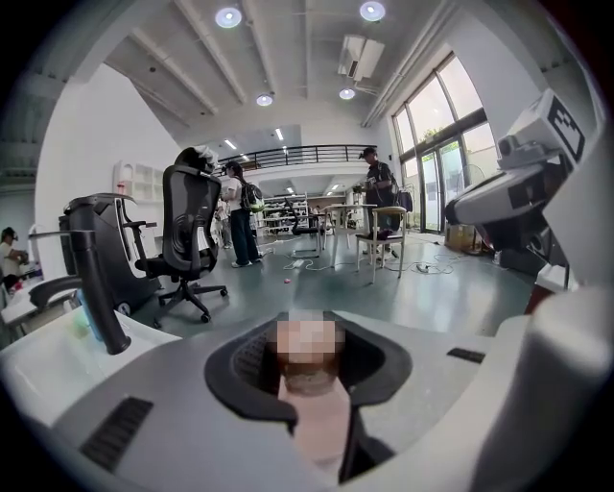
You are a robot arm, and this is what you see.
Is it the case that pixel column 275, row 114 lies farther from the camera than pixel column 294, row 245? yes
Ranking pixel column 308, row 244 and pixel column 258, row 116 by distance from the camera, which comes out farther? pixel column 258, row 116
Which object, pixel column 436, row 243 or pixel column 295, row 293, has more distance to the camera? pixel column 436, row 243
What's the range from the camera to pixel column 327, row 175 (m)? approx. 5.53 m
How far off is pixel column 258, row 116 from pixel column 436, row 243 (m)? approx. 7.29 m
